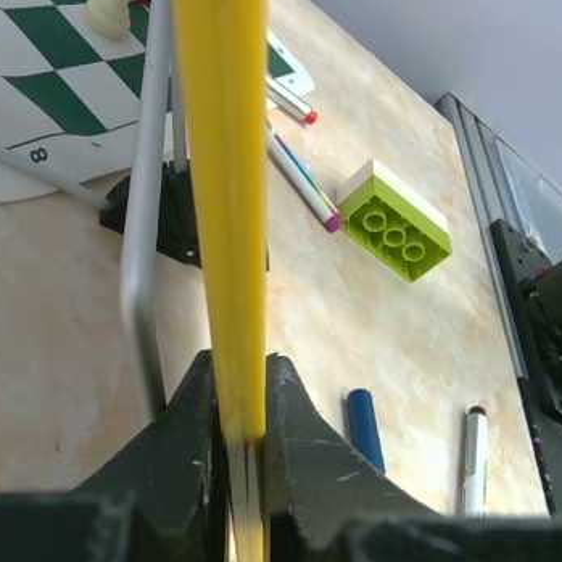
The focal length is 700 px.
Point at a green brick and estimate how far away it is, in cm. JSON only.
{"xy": [392, 223], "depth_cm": 40.4}
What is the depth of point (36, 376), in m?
0.217
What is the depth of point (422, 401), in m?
0.354
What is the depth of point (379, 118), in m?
0.557
